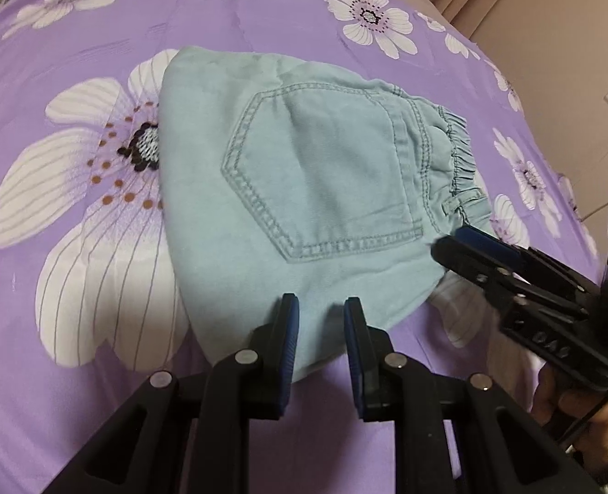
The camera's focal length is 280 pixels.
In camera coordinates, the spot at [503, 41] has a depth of 35 in.
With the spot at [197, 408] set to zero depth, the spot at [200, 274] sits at 2 in.
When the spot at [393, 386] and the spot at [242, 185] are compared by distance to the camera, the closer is the spot at [393, 386].
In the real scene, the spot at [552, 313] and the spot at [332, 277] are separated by 5 in, point to point.
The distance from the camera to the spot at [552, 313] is 4 in.
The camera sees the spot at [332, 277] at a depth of 5 in.
